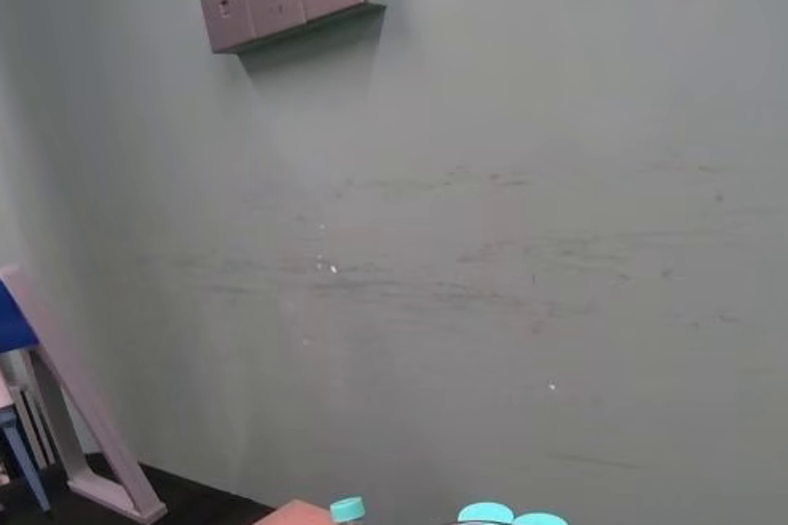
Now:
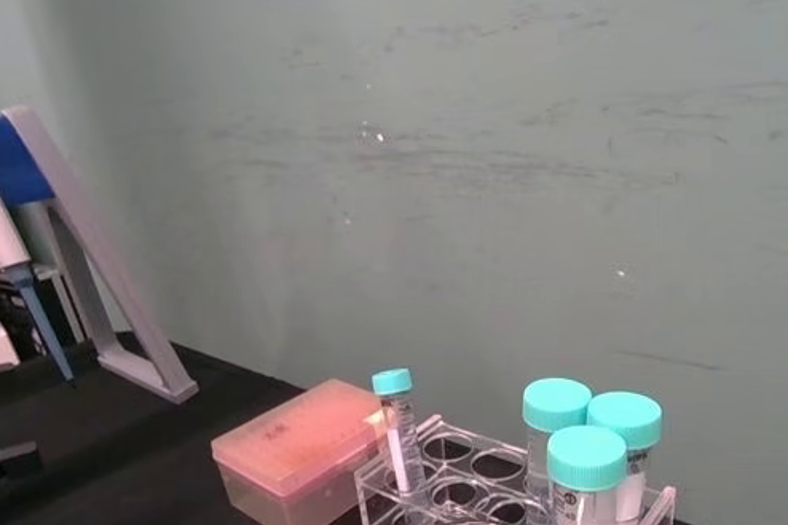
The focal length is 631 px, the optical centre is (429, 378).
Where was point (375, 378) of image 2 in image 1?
[333, 507]
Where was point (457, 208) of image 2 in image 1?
[404, 331]
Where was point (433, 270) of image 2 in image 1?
[385, 385]
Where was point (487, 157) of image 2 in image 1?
[429, 287]
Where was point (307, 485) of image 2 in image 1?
out of view
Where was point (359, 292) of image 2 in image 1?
[318, 406]
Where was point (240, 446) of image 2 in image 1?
out of view
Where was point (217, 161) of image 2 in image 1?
[182, 288]
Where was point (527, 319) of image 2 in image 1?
[473, 429]
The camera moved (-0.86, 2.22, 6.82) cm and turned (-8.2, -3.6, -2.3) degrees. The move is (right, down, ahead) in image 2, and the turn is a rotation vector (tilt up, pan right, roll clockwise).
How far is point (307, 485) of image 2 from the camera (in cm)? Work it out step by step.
Same point in image 1: out of view, so can't triangulate
Estimated depth ≈ 39.9 cm
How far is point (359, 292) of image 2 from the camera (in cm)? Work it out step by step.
Same point in image 1: (318, 406)
Lens distortion: small
Corrected for the turn = (318, 406) rotated by (8.2, 3.6, 2.3) degrees = (359, 312)
Disparity in y = 312 - 292 = 20 px
Pixels from centre = 312 - 378 = -66 px
Depth = (focal length · move down - pixels from centre · move ahead) / disparity = (631 · 2.22 - (-66) · 6.82) / 20 = (1400.82 - (-450.12)) / 20 = 1850.94 / 20 = 92.5 cm
